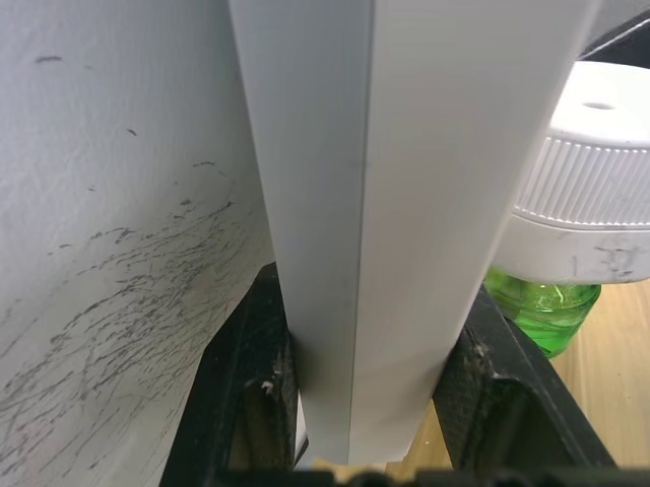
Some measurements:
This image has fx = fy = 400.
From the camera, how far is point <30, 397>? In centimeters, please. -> 7.2 centimeters
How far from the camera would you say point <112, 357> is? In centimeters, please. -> 8.6 centimeters
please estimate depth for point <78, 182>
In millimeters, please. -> 65 millimeters
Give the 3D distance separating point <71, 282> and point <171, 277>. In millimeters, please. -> 23 millimeters
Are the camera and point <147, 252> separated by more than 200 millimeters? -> no
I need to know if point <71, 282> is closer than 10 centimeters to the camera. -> yes
